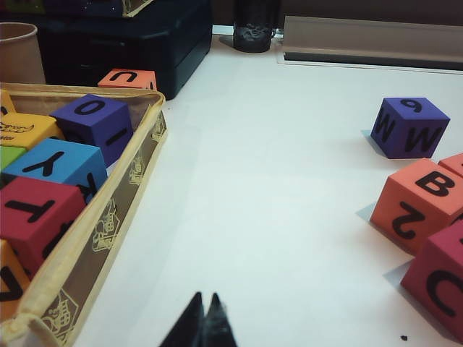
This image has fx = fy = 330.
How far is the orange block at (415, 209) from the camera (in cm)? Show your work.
Real size ≈ 7.0 cm
Edges: (393, 239), (446, 169)
Size in the image = √((446 − 393)² + (239 − 169)²) = 88 px
Distance = focal length × real size / size in the image = 330 × 7.0 / 88 = 26.2 cm
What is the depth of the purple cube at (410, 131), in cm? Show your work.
Real size ≈ 6.7 cm
Edges: (410, 97), (410, 157)
Size in the image = 157 − 97 = 60 px
Distance = focal length × real size / size in the image = 330 × 6.7 / 60 = 36.9 cm
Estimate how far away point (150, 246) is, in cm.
25.9
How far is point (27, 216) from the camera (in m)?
0.207
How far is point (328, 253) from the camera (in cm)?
25.9
